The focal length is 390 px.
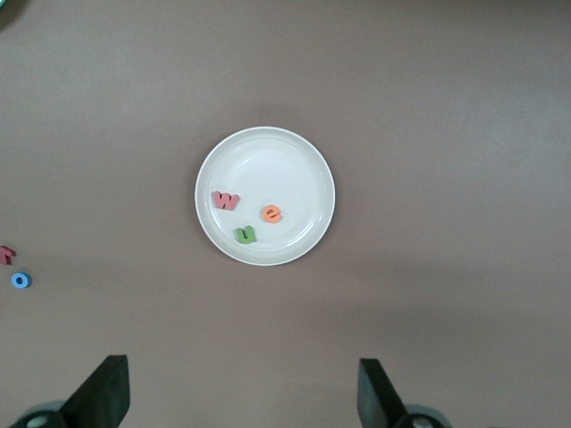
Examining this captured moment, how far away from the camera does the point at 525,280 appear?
61.5 centimetres

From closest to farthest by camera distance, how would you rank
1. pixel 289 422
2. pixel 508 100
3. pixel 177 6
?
pixel 177 6 < pixel 508 100 < pixel 289 422

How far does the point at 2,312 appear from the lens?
1.945 ft

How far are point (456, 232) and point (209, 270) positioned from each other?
38.0 centimetres

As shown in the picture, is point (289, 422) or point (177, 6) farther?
point (289, 422)

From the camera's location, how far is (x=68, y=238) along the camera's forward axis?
1.903 feet

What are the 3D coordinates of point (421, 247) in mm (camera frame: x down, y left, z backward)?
(51, -207, -602)

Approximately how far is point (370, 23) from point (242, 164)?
26.5cm

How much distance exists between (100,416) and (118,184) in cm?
49.9

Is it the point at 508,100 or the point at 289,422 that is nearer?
the point at 508,100

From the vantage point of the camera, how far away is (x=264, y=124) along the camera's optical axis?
0.57 meters

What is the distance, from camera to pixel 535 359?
63.4cm

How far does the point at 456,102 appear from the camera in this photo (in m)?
0.57

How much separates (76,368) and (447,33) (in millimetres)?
759

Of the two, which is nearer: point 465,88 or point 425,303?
point 465,88

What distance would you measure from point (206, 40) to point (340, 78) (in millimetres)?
196

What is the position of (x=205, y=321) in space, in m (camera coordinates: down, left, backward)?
(0.169, 0.127, -0.607)

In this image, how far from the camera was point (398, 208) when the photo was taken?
1.943 ft

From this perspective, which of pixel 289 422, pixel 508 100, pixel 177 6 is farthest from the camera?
pixel 289 422

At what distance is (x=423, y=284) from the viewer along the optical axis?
610 millimetres

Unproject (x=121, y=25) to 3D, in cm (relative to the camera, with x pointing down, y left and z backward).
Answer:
(-26.2, 22.8, -54.1)

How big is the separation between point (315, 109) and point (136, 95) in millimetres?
257

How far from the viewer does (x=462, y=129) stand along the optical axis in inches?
22.80
